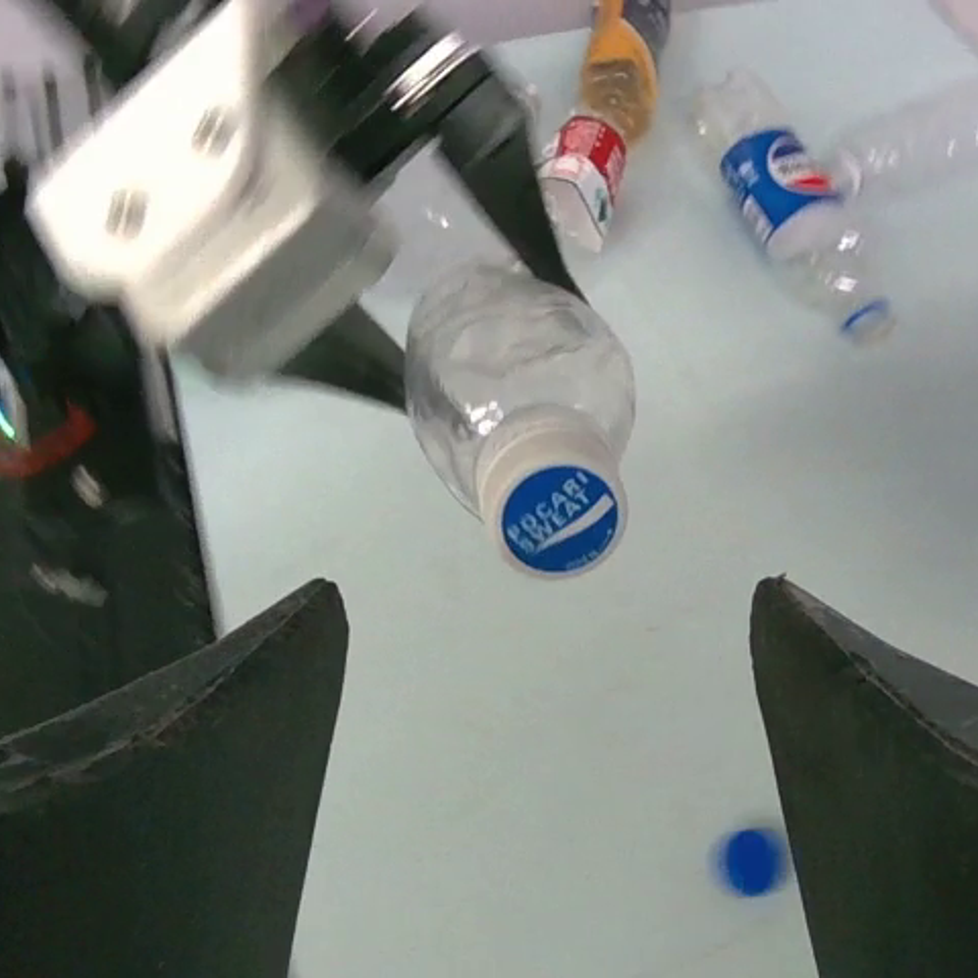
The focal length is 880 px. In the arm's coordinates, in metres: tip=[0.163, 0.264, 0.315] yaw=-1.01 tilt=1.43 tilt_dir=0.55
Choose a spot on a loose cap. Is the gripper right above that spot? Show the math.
Loose cap: at (744, 860)
Where the gripper would land: (503, 867)
Offset right in the image ≈ 0.113 m
Offset up in the image ≈ 0.002 m
Image right, in the arm's axes = (cos(yaw), sin(yaw)) = (cos(-1.01), sin(-1.01)) = (0.532, -0.847)
Image up, in the arm's axes = (-sin(yaw), cos(yaw)) = (0.847, 0.532)
Move = offset right × image right + offset up × image up = 0.113 × (0.532, -0.847) + 0.002 × (0.847, 0.532) = (0.062, -0.095) m
Target = tip + move = (0.163, 0.264) + (0.062, -0.095) = (0.225, 0.169) m
Distance to move = √(0.062² + (-0.095)²) = 0.113 m
Lined up (within 0.02 m)? 0.113 ≥ 0.02, so no
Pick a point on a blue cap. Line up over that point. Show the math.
Blue cap: at (559, 514)
Where the gripper would land: (503, 867)
Offset right in the image ≈ 0.003 m
Offset up in the image ≈ 0.026 m
Image right, in the arm's axes = (cos(yaw), sin(yaw)) = (cos(-1.01), sin(-1.01)) = (0.532, -0.847)
Image up, in the arm's axes = (-sin(yaw), cos(yaw)) = (0.847, 0.532)
Move = offset right × image right + offset up × image up = 0.003 × (0.532, -0.847) + 0.026 × (0.847, 0.532) = (0.024, 0.011) m
Target = tip + move = (0.163, 0.264) + (0.024, 0.011) = (0.187, 0.275) m
Distance to move = √(0.024² + 0.011²) = 0.026 m
Already lined up (within 0.02 m)? 0.026 ≥ 0.02, so no
